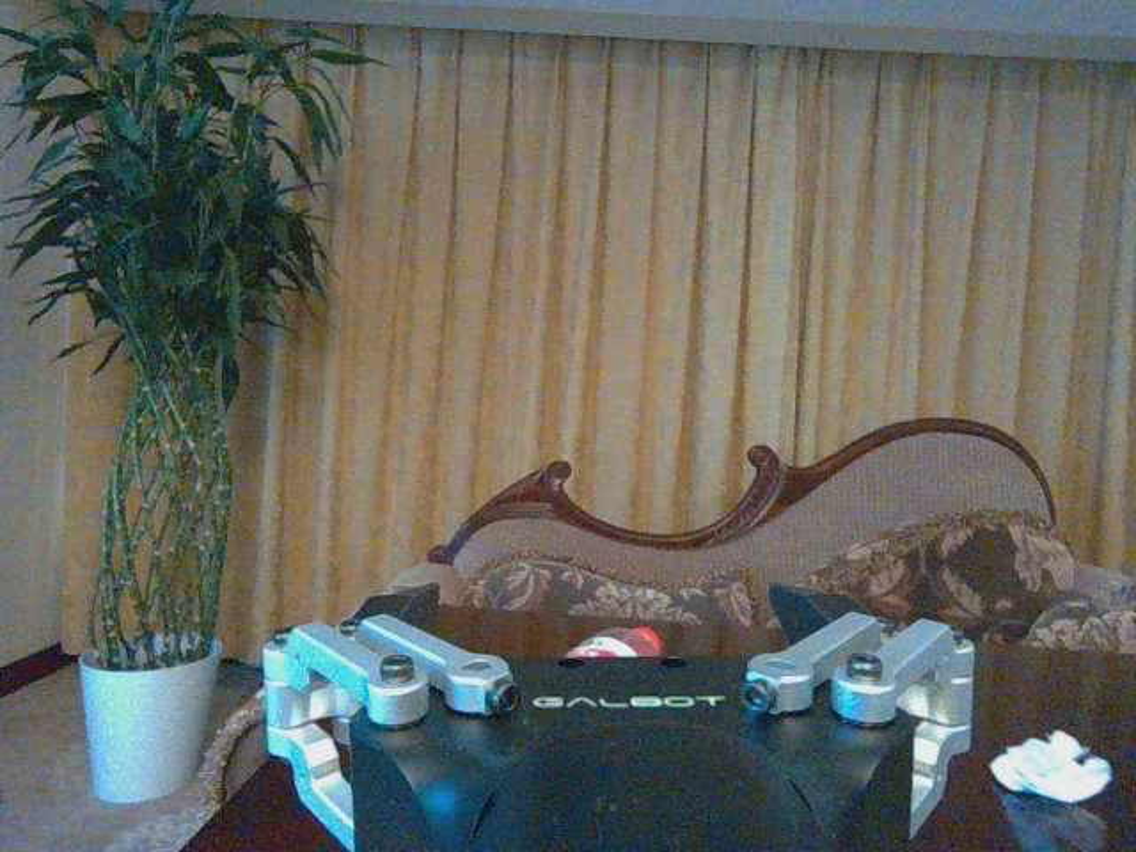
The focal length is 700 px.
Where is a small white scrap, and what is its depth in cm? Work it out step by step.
Location: (1055, 767)
Opposite edges: (1045, 796), (1059, 732)
Size in pixels = √((1059 − 1045)² + (796 − 732)²) = 66 px
True size ≈ 4.1 cm
Distance from the camera = focal length × true size / size in pixels = 700 × 4.1 / 66 = 43.5 cm
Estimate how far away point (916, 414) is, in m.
2.404
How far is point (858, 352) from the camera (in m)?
2.478
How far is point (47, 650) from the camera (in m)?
2.465
